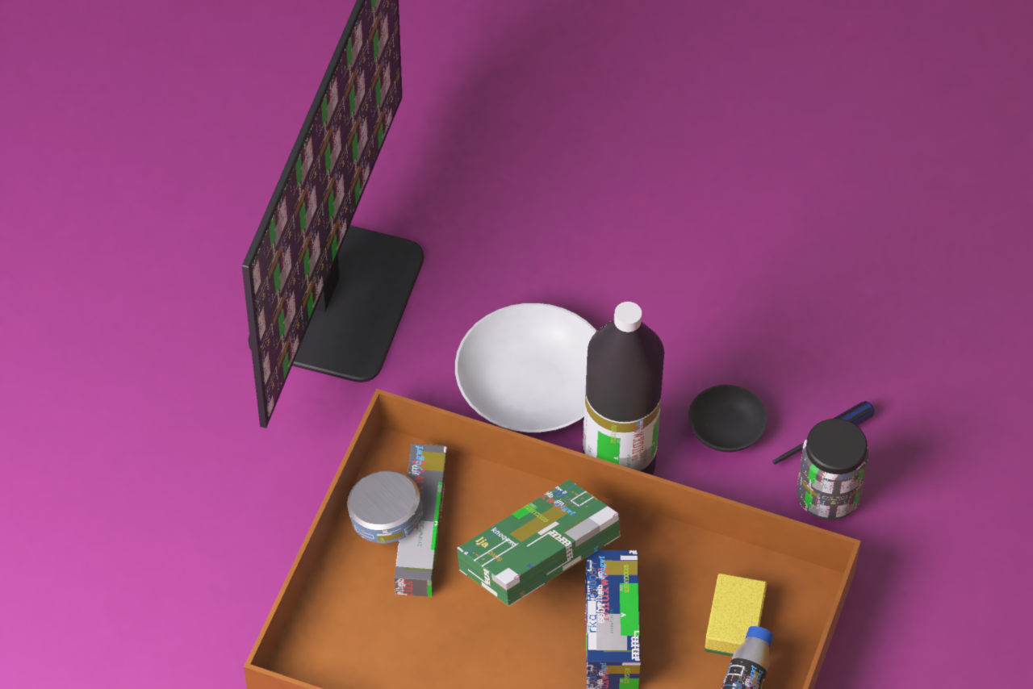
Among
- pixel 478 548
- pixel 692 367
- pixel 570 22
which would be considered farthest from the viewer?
pixel 570 22

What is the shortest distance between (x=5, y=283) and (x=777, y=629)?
41.67 inches

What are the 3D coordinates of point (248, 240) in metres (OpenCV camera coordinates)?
(-0.337, -0.131, 3.919)

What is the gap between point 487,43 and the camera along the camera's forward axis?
4.103 metres

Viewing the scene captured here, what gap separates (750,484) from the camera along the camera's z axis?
12.197 feet

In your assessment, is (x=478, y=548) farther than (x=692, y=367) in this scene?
No

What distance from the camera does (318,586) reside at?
3631 mm

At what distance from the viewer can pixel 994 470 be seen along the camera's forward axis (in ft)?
12.239

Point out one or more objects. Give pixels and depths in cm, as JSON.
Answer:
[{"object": "bowl", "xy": [727, 418], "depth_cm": 376.6}, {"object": "box", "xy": [612, 620], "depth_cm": 353.1}]

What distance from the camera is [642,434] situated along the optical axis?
142.32 inches

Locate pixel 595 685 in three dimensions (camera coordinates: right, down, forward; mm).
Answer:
(90, 388, 3547)

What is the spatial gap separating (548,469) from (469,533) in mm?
122

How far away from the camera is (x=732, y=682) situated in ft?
11.477

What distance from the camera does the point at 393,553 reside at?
3.657m

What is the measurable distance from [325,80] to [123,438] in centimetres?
53.3

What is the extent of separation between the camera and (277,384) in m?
3.644

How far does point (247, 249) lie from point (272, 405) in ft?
1.082

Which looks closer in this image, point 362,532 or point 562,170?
point 362,532
